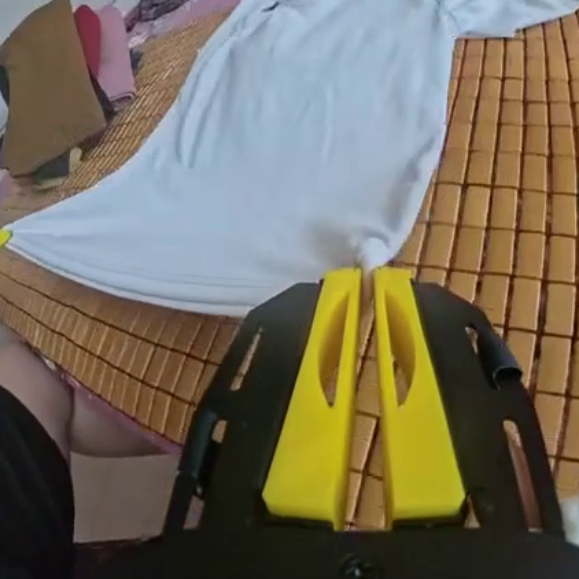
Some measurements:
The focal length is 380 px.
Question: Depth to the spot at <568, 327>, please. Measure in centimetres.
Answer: roughly 21.7 cm

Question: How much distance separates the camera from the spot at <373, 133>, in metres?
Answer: roughly 0.363 m

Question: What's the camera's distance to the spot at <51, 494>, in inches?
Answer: roughly 16.1 in

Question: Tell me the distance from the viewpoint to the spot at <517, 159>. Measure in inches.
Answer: roughly 11.1 in

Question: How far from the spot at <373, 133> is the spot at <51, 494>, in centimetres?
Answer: roughly 57.2 cm

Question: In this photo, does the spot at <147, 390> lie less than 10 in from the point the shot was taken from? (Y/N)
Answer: N

